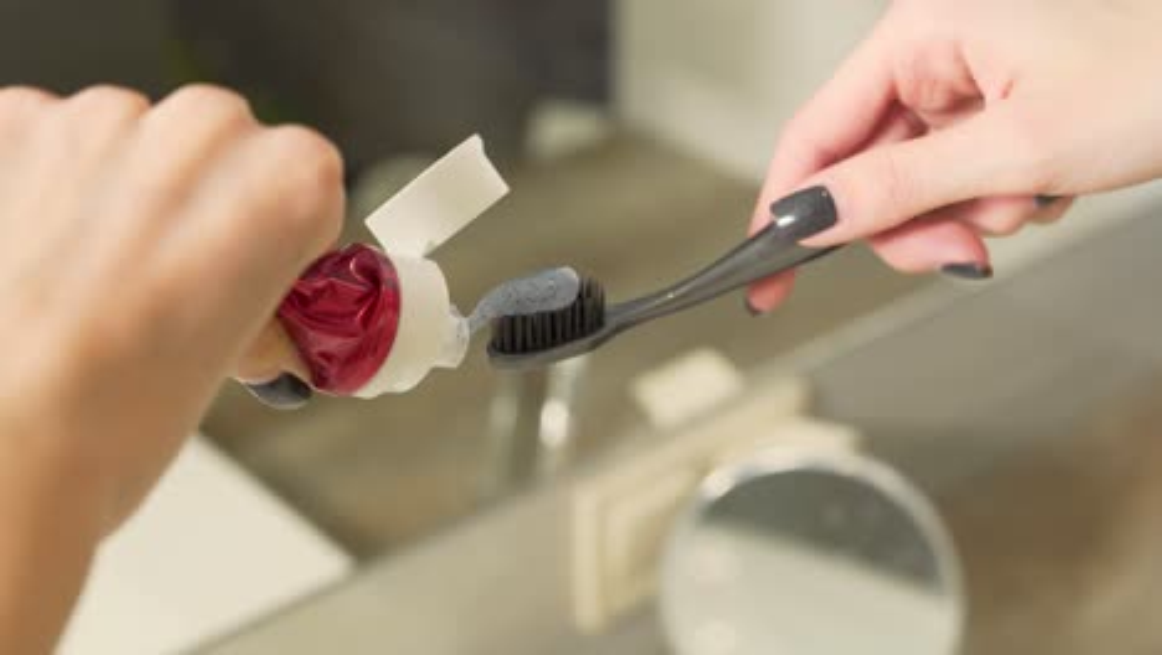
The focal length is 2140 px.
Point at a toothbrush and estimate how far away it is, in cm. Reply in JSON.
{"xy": [681, 296], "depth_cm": 50.7}
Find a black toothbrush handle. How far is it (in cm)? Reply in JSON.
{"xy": [728, 274], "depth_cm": 50.7}
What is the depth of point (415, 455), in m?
0.718
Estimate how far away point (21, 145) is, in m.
0.375
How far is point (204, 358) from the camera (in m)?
0.366
